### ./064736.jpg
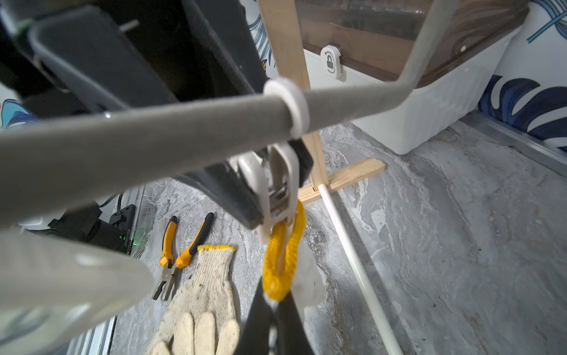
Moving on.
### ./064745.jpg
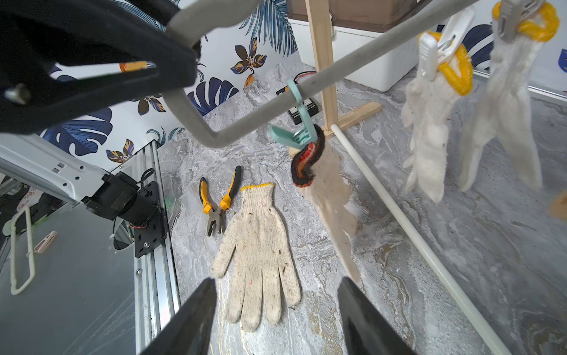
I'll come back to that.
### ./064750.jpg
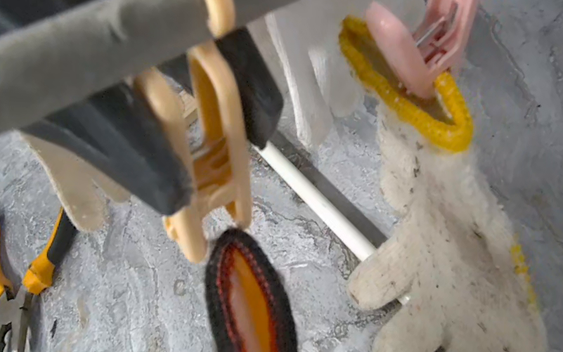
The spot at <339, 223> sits 36 cm from the camera.
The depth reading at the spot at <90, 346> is 38 cm.
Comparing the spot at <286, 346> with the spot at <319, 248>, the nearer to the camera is the spot at <286, 346>.
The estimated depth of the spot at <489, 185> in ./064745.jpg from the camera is 32 cm.
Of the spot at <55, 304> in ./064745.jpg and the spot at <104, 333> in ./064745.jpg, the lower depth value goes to the spot at <104, 333> in ./064745.jpg.
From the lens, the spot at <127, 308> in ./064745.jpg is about 40 cm away.
